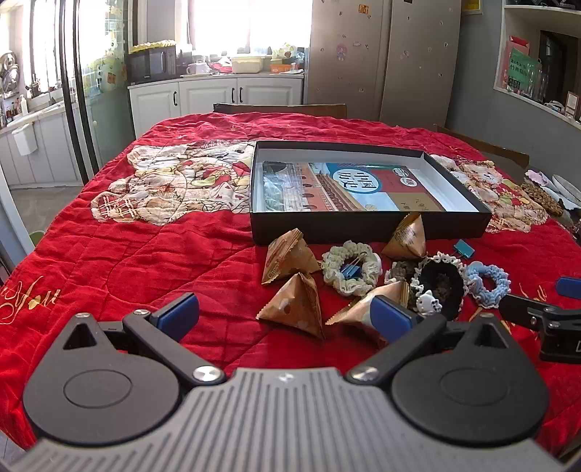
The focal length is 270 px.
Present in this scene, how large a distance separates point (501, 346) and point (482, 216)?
297 millimetres

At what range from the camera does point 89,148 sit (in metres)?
1.463

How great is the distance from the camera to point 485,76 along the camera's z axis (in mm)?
1017

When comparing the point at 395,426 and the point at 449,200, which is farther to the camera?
the point at 449,200

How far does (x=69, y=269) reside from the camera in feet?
0.755

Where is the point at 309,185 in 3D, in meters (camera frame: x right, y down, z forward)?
(0.031, -0.065, 0.381)

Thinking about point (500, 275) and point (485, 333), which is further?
point (500, 275)

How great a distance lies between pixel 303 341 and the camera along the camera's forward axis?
19.6 cm

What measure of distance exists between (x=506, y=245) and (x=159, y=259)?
0.450 m

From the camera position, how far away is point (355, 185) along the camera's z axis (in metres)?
0.391

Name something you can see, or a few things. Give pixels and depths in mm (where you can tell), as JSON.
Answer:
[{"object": "red quilted cloth", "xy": [145, 247], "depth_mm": 275}, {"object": "black microwave", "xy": [150, 65], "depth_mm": 1567}, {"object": "kitchen window", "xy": [232, 21]}, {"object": "tall steel fridge", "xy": [381, 54], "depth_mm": 1219}]

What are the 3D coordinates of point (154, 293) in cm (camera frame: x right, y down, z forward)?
(-12.3, 5.8, 22.6)

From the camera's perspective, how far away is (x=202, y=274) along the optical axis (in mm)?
250

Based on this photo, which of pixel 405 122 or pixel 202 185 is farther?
pixel 405 122

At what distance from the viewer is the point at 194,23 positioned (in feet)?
5.663

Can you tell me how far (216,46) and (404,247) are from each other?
2.376 meters

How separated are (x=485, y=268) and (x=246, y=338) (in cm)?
26.6

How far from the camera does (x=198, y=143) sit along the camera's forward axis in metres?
0.519
